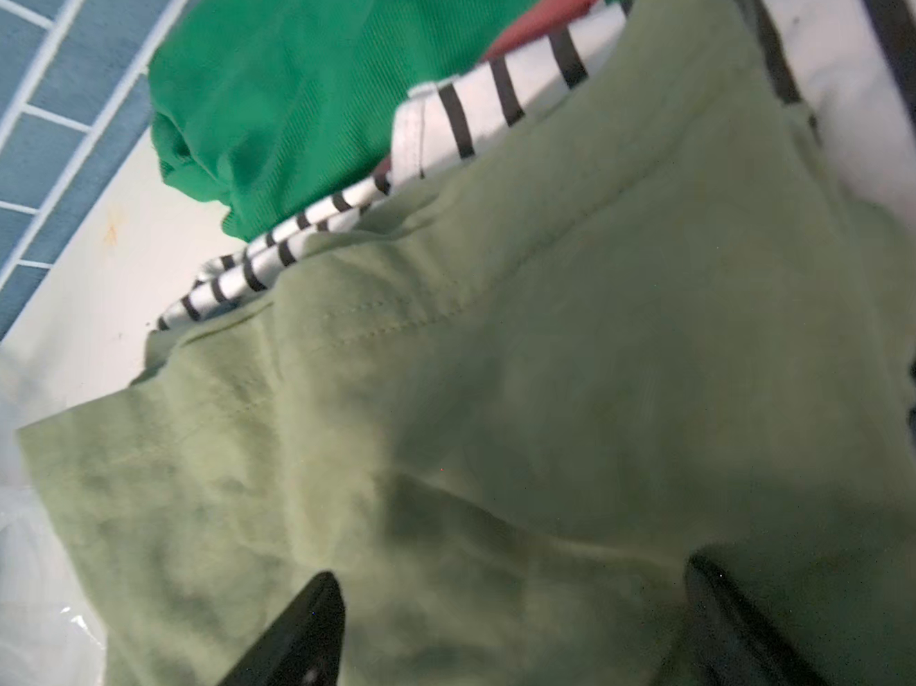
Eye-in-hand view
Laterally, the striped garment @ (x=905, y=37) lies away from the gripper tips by 6 cm right.
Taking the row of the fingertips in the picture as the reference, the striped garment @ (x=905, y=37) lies above it.
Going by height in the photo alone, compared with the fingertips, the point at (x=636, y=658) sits lower.
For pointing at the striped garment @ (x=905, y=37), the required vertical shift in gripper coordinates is up.
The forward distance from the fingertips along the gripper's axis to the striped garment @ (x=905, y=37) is 3 cm.
